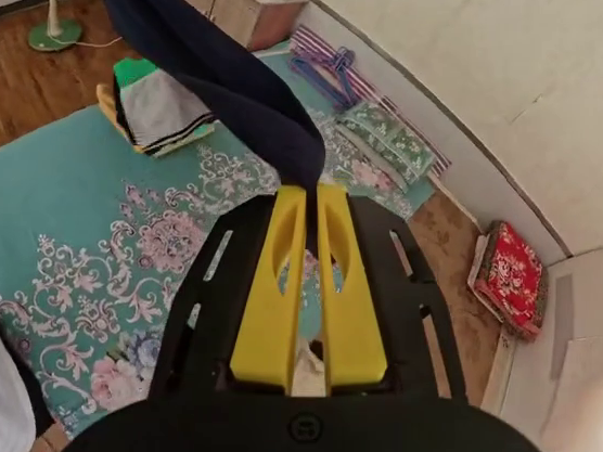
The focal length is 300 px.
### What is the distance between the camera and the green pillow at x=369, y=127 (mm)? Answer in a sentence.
The green pillow at x=369, y=127 is at a depth of 1505 millimeters.

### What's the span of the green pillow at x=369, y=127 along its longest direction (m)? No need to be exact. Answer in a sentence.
The estimated length of the green pillow at x=369, y=127 is 0.51 meters.

